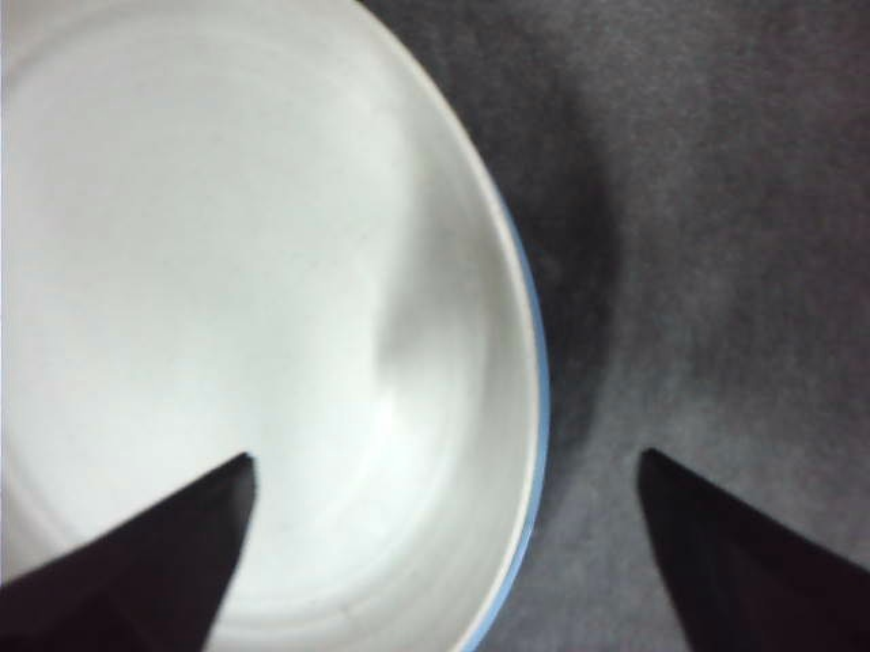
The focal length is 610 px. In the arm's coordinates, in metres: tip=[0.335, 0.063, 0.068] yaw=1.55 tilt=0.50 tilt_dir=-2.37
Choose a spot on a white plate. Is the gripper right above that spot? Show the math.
White plate: pixel (264, 258)
Where the gripper would land: (489, 444)
Gap right in the image: about -0.069 m
Gap up in the image: about 0.046 m
Image right, in the arm's axes = (cos(yaw), sin(yaw)) = (cos(1.55), sin(1.55)) = (0.021, 1.000)
Image up, in the arm's axes = (-sin(yaw), cos(yaw)) = (-1.000, 0.021)
Move = gap right * image right + gap up * image up = -0.069 * (0.021, 1.000) + 0.046 * (-1.000, 0.021) = (-0.047, -0.068) m
New position = tip + move = (0.335, 0.063) + (-0.047, -0.068) = (0.288, -0.005) m
Length of the move = sqrt((-0.047)^2 + (-0.068)^2) = 0.083 m
Lined up (within 0.02 m)? 0.083 >= 0.02, so no
